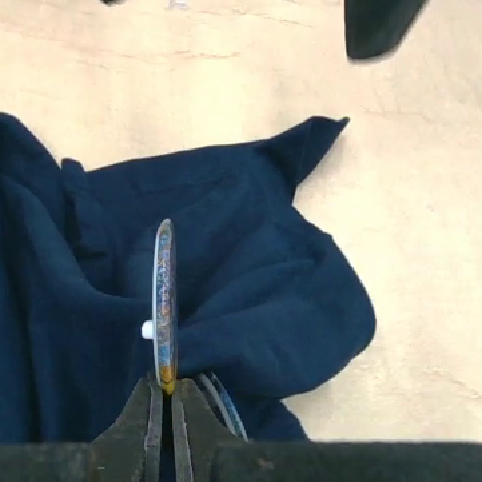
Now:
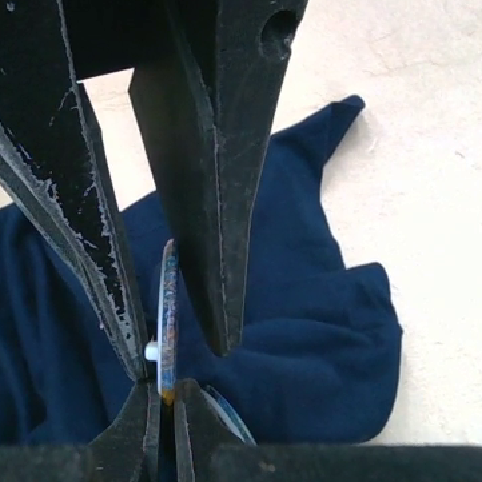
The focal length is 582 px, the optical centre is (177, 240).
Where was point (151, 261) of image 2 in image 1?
[118, 230]
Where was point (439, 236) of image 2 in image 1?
[397, 279]
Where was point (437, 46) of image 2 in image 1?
[430, 102]
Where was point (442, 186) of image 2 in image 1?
[409, 233]
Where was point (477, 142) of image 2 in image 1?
[448, 201]
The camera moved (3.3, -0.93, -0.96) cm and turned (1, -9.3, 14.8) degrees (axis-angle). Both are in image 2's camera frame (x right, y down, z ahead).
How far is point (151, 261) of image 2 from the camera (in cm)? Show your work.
Same point in image 1: (118, 230)
Lens distortion: small
Corrected for the turn = (118, 230) rotated by (-1, 9.3, -14.8) degrees = (212, 243)
Parallax in x = 212 − 151 = 61 px
Pixels from centre = 212 − 177 = 35 px
Depth = (focal length × move right − pixels from centre × move ahead) ÷ parallax = (582 × 3.3 − 35 × (-0.96)) ÷ 61 = (1920.6 − (-33.6)) ÷ 61 = 1954.2 ÷ 61 = 32.0 cm
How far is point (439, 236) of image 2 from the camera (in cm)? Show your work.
Same point in image 1: (397, 279)
Lens distortion: small
Corrected for the turn = (397, 279) rotated by (-1, 9.3, -14.8) degrees = (517, 218)
Parallax in x = 517 − 439 = 78 px
Pixels from centre = 517 − 177 = 340 px
Depth = (focal length × move right − pixels from centre × move ahead) ÷ parallax = (582 × 3.3 − 340 × (-0.96)) ÷ 78 = (1920.6 − (-326.4)) ÷ 78 = 2247 ÷ 78 = 28.8 cm
